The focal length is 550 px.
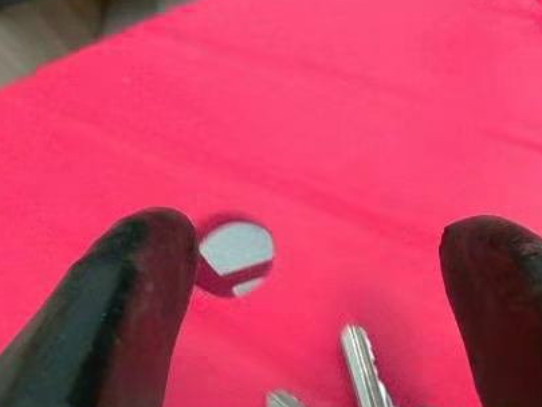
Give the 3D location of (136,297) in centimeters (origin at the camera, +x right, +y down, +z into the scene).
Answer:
(-1.7, 1.2, 6.8)

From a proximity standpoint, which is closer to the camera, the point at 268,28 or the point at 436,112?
the point at 436,112

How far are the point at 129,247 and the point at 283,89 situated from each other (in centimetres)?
14.2

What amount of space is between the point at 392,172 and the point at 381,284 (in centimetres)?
4.0

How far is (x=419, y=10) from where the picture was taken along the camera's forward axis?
0.210 metres

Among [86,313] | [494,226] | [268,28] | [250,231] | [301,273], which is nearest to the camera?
[86,313]

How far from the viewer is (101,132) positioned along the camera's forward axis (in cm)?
22.4

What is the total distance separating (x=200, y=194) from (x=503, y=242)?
12.6cm

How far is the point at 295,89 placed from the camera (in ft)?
0.674

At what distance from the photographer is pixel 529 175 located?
0.504 feet

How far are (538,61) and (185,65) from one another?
0.136 metres

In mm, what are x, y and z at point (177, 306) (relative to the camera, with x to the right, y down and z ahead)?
(-15, 17, 86)

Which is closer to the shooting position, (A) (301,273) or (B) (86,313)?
(B) (86,313)

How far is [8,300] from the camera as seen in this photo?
0.189m

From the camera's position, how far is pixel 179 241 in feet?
0.295

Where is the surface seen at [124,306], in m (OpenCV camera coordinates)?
(-0.018, 0.012, 0.065)

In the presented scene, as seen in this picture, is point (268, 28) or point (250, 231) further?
point (268, 28)

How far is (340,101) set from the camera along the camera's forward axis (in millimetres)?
194

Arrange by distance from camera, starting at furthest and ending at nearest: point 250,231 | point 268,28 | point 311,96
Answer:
point 268,28
point 311,96
point 250,231

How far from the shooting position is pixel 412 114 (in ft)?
0.591

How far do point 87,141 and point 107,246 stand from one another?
15.8cm

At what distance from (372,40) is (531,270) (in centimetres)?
15.5

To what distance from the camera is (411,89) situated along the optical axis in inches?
7.38
